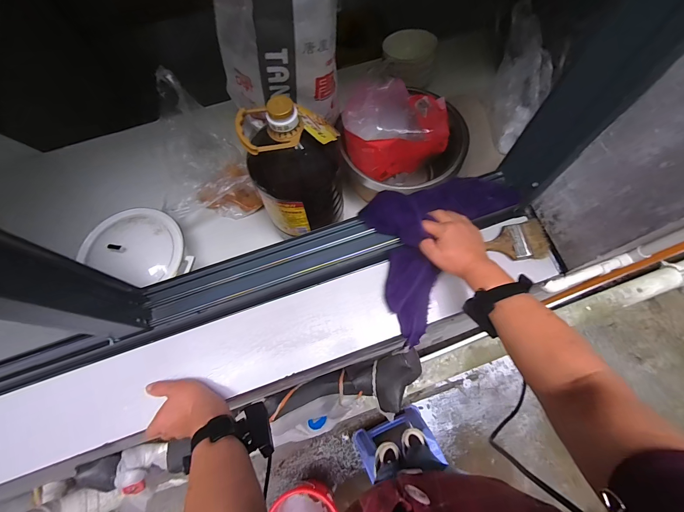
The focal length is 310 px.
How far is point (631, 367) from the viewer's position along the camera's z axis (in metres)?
1.669

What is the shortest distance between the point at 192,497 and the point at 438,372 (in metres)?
1.236

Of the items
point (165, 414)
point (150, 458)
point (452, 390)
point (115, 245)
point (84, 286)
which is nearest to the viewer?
point (84, 286)

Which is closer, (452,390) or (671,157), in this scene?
(671,157)

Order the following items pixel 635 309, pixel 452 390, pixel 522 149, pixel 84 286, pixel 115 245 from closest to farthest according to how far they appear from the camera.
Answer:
pixel 84 286 < pixel 522 149 < pixel 115 245 < pixel 452 390 < pixel 635 309

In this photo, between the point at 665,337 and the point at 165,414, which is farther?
the point at 665,337

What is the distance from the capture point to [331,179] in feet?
1.852

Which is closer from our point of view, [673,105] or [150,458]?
[673,105]

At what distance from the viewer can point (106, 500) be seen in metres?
1.104

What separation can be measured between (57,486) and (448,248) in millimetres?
1590

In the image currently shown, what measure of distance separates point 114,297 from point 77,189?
844mm

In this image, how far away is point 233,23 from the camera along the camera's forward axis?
1.570 ft

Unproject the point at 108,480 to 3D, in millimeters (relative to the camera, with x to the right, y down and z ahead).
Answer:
(-610, 588, 818)

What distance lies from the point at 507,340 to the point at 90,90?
218.4 centimetres

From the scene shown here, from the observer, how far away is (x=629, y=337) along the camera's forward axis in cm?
173.3

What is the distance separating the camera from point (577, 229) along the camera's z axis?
1.688 ft

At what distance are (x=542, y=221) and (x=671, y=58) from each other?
0.961 feet

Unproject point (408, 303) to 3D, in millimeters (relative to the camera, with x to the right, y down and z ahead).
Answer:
(115, 83, 539)

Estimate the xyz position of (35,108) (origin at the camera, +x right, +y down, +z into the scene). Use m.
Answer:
(-1.320, -0.636, 1.348)

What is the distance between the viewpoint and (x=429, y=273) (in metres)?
0.543

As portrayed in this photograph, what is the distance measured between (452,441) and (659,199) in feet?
4.840

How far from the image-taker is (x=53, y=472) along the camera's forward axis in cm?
143.1

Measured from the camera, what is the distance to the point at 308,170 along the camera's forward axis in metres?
0.548
